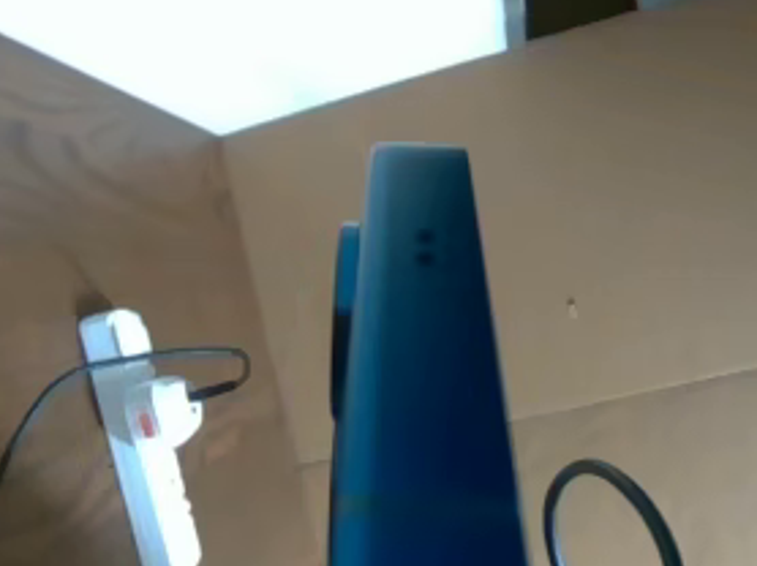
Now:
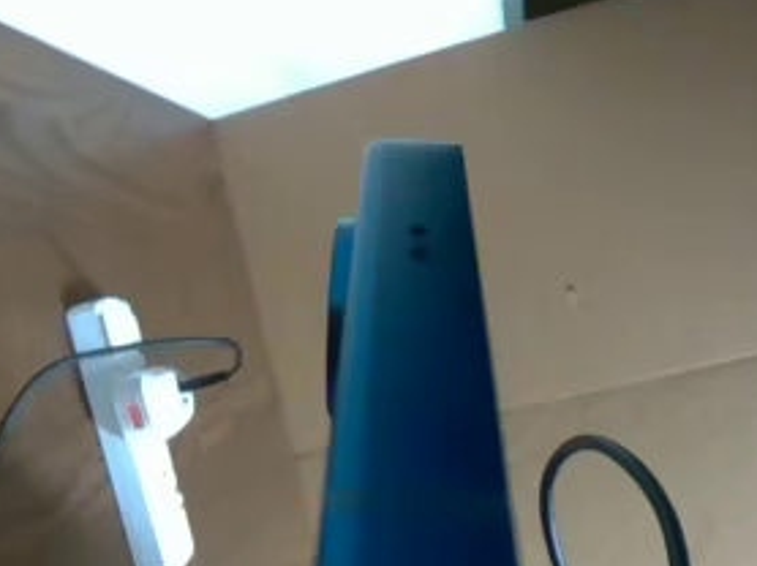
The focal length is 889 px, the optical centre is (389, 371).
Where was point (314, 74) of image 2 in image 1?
[320, 92]
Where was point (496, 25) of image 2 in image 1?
[498, 46]
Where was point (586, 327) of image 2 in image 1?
[586, 341]
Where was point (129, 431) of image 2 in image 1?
[139, 439]
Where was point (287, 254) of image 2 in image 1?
[292, 268]
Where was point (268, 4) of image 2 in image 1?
[276, 24]
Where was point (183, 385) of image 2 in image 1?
[192, 394]
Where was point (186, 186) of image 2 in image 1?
[194, 201]
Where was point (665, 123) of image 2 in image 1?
[664, 141]
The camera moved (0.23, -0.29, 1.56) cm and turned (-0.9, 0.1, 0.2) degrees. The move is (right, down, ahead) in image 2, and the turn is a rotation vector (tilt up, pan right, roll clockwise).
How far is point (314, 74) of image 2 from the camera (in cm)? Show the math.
Match in image 1: (320, 92)
Lens distortion: small
With the camera's turn undone = (320, 92) rotated by (0.9, -0.1, -0.2) degrees = (317, 77)
Shift in x = 317 - 314 = 3 px, too small to triangulate
Depth ≈ 94.9 cm
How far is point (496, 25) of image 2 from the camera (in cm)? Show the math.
Match in image 1: (498, 46)
Lens distortion: small
With the camera's turn undone = (498, 46) rotated by (0.9, -0.1, -0.2) degrees = (496, 30)
Shift in y = 30 - 25 = 5 px, too small to triangulate
Depth ≈ 93.3 cm
